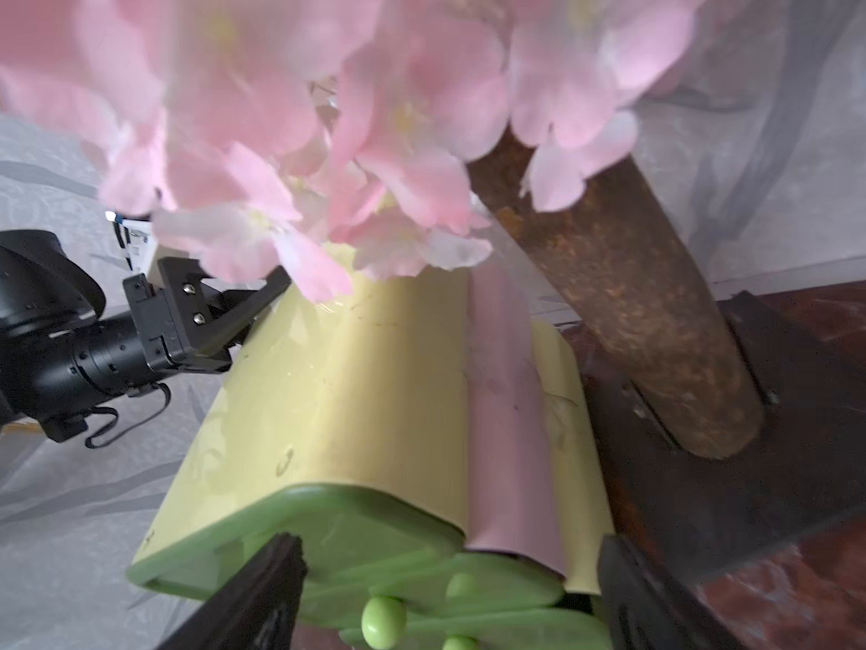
<question>Measured only along the gripper's pointing direction, how far away from the fingertips is the pale green knob located at (x=385, y=610), in centimeters? Leave out the unit.</question>
<answer>5.2</answer>
<question>How far forward of the tool tip is the dark base plate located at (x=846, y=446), along the tool axis, in centimeters? Leave out the unit.</question>
<answer>8.9</answer>
<question>Whether the pale green knob located at (x=385, y=610) is to the gripper's right.</question>
<answer>no</answer>
<question>sideways offset the dark base plate vs gripper
Measure in centimeters. Leave out the unit. Positive means right.</question>
<answer>+20.7</answer>
